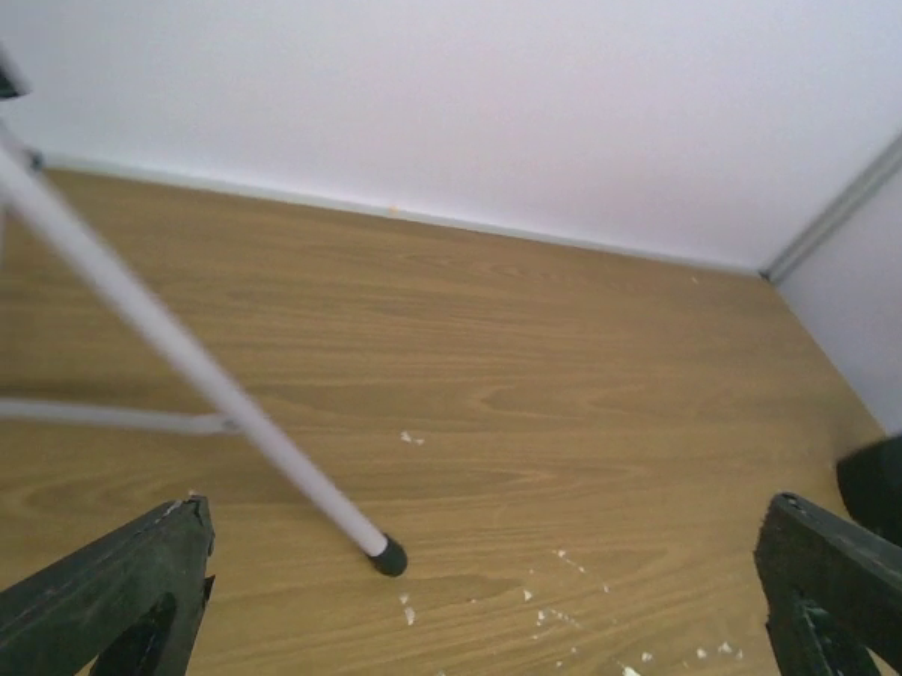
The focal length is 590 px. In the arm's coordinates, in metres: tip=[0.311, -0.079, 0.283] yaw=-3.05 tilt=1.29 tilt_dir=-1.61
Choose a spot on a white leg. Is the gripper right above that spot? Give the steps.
White leg: pixel (27, 193)
Where the gripper would land: below the picture
Offset right in the picture ≈ -0.135 m
Offset up in the picture ≈ 0.128 m
Picture right, in the arm's axes = (cos(yaw), sin(yaw)) = (cos(-3.05), sin(-3.05)) = (-0.996, -0.091)
Picture up, in the arm's axes = (-sin(yaw), cos(yaw)) = (0.091, -0.996)
Move = offset right × picture right + offset up × picture up = -0.135 × (-0.996, -0.091) + 0.128 × (0.091, -0.996) = (0.146, -0.115) m
New position = tip + move = (0.311, -0.079) + (0.146, -0.115) = (0.457, -0.194) m
Distance to move = √(0.146² + (-0.115)²) = 0.186 m
Lined up (within 0.02 m)? 0.186 ≥ 0.02, so no
